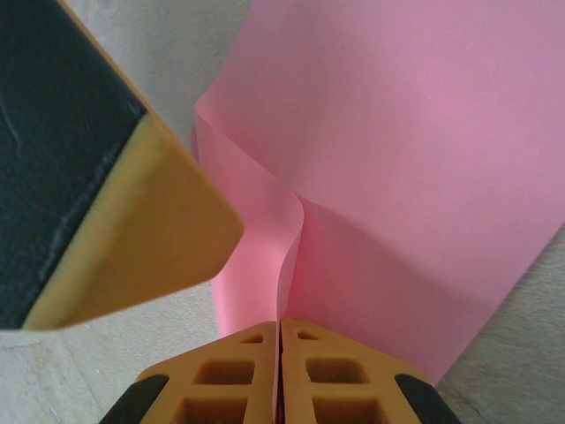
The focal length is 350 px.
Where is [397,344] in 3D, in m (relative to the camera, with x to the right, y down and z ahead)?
(0.027, 0.031, 0.081)

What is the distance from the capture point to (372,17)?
87mm

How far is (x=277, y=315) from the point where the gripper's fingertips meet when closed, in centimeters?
0.5

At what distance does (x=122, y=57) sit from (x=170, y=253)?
4.35 inches

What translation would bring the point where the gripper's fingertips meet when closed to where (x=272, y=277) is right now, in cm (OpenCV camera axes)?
(-0.3, -1.5, 0.5)

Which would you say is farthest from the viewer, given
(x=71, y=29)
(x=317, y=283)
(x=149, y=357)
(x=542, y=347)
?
(x=149, y=357)

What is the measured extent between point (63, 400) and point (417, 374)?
6.12 inches

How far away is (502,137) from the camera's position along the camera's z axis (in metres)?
0.07

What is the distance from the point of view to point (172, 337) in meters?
0.12

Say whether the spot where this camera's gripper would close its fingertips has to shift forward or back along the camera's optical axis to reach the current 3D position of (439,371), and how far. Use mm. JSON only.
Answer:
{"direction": "back", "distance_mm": 17}

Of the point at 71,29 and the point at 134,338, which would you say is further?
the point at 134,338

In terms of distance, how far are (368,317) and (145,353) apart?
0.277 feet

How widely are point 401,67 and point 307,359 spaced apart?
0.07 meters

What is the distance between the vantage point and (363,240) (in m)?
0.09

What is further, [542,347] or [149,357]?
[149,357]

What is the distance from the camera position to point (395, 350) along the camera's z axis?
0.266 ft

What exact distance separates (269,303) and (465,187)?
59mm

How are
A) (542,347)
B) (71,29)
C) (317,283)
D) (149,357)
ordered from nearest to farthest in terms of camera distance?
(71,29) → (542,347) → (317,283) → (149,357)

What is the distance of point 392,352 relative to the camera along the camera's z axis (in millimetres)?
81

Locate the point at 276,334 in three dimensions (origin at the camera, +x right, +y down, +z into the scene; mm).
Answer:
(-1, 29, 81)

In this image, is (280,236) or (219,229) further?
(280,236)

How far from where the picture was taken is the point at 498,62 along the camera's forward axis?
2.88 inches

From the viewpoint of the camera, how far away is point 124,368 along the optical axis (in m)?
0.13

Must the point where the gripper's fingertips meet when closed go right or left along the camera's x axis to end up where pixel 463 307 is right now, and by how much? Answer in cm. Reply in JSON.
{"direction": "right", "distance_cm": 3.9}

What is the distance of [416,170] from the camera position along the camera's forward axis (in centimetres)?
8.1

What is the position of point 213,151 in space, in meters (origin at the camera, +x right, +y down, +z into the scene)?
(-0.021, -0.019, 0.111)
